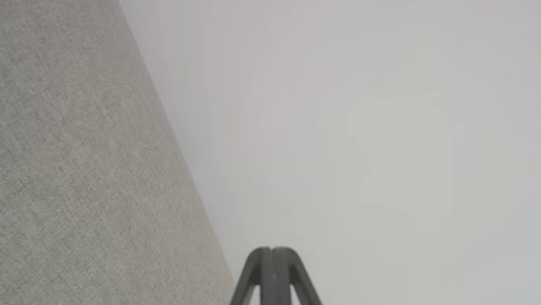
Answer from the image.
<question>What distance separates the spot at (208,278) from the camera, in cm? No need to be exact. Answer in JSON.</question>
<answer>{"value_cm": 40}</answer>
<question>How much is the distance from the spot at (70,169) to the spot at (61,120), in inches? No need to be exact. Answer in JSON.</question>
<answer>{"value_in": 1}</answer>
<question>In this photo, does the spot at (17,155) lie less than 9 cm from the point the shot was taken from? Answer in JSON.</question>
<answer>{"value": false}</answer>
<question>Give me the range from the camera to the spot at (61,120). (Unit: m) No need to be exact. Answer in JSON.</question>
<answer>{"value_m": 0.24}</answer>
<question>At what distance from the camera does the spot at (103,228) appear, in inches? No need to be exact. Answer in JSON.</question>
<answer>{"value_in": 10}</answer>
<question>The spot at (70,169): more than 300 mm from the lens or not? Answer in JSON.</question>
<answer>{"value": false}</answer>
